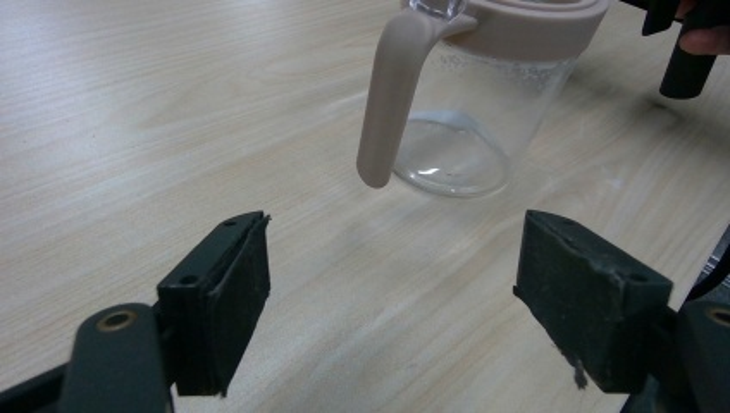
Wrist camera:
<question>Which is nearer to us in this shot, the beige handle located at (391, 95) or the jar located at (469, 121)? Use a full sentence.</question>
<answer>Weighing the beige handle located at (391, 95) against the jar located at (469, 121) for camera distance, the nearer is the beige handle.</answer>
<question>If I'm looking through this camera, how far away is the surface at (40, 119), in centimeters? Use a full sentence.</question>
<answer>The surface at (40, 119) has a depth from the camera of 19.9 centimeters.</answer>
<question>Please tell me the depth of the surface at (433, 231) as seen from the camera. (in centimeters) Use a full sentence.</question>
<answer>The surface at (433, 231) lies at roughly 17.8 centimeters from the camera.</answer>
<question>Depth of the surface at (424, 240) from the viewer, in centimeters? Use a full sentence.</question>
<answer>Measured from the camera, the surface at (424, 240) is 17.4 centimeters away.</answer>
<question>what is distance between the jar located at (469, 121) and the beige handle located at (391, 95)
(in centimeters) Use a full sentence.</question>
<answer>Measured point to point, the jar located at (469, 121) and the beige handle located at (391, 95) are 4.8 centimeters apart.</answer>
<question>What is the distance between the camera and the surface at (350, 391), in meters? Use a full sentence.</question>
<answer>The surface at (350, 391) lies at roughly 0.127 meters from the camera.</answer>
